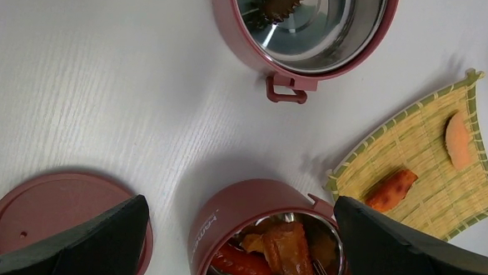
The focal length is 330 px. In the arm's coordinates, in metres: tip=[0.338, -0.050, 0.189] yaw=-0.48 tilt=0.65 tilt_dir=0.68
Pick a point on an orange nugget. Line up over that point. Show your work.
Orange nugget: at (393, 190)
Spot straight below the gripper: (191, 133)
Offset right in the picture ≈ 0.224 m
Offset up in the picture ≈ -0.071 m
Picture right, in the arm's axes = (cos(yaw), sin(yaw)) = (cos(-0.48), sin(-0.48)) = (0.887, -0.462)
Picture up, in the arm's axes = (-sin(yaw), cos(yaw)) = (0.462, 0.887)
Move = offset right × picture right + offset up × picture up = 0.224 × (0.887, -0.462) + (-0.071) × (0.462, 0.887) = (0.166, -0.166) m
Goal = tip + move = (0.338, -0.050) + (0.166, -0.166) = (0.504, -0.216) m
Length of the move = √(0.166² + (-0.166)²) = 0.235 m
Already lined up (within 0.02 m)? 0.235 ≥ 0.02, so no
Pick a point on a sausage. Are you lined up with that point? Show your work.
Sausage: at (231, 259)
Spot straight below the gripper: (191, 133)
Offset right in the picture ≈ 0.032 m
Offset up in the picture ≈ -0.128 m
Picture right, in the arm's axes = (cos(yaw), sin(yaw)) = (cos(-0.48), sin(-0.48)) = (0.887, -0.462)
Picture up, in the arm's axes = (-sin(yaw), cos(yaw)) = (0.462, 0.887)
Move = offset right × picture right + offset up × picture up = 0.032 × (0.887, -0.462) + (-0.128) × (0.462, 0.887) = (-0.031, -0.128) m
Goal = tip + move = (0.338, -0.050) + (-0.031, -0.128) = (0.307, -0.178) m
Length of the move = √((-0.031)² + (-0.128)²) = 0.132 m
Lined up (within 0.02 m)? 0.132 ≥ 0.02, so no
